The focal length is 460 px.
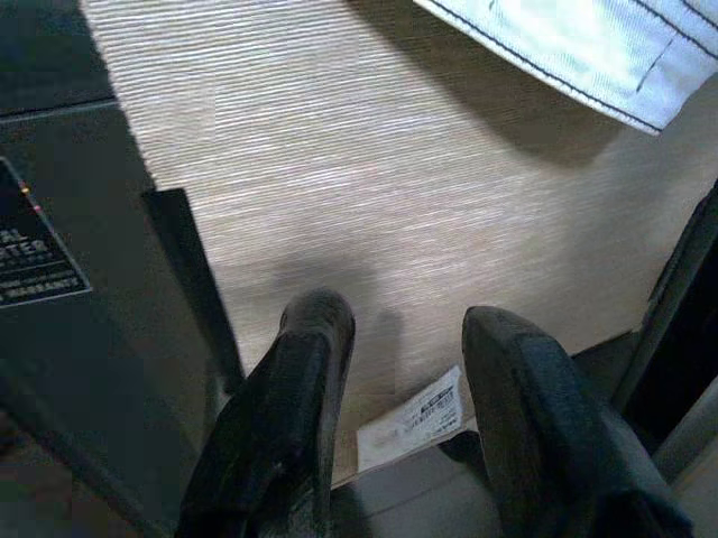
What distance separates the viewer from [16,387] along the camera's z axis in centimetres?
22.5

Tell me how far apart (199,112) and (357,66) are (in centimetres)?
5.4

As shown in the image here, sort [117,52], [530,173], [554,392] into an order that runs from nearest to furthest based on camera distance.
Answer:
[554,392]
[117,52]
[530,173]

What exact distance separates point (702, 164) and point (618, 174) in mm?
69

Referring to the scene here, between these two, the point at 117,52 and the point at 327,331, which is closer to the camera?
the point at 327,331

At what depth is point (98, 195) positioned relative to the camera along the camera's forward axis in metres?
0.16

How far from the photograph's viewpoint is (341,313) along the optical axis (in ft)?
0.31

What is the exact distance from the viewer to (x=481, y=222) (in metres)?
0.22

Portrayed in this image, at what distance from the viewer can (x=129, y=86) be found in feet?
0.45

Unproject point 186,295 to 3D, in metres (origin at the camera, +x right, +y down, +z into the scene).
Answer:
(-0.077, 0.012, 0.199)

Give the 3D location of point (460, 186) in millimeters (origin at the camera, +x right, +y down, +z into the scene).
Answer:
(43, -36, 202)

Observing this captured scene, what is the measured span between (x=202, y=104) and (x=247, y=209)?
1.64 inches

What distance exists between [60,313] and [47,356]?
33mm

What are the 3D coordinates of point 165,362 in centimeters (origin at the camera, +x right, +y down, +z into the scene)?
(-10.0, 4.8, 22.9)

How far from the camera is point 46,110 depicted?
0.458ft

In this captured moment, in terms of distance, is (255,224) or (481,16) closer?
(481,16)

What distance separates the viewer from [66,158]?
151 millimetres

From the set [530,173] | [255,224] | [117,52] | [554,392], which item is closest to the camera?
[554,392]

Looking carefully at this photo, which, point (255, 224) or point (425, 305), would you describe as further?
point (425, 305)

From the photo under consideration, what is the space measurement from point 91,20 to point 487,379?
0.456 feet

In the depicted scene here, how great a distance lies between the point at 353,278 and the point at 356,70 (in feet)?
0.31

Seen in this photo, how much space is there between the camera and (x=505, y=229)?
0.758 ft

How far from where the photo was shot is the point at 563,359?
0.07 meters
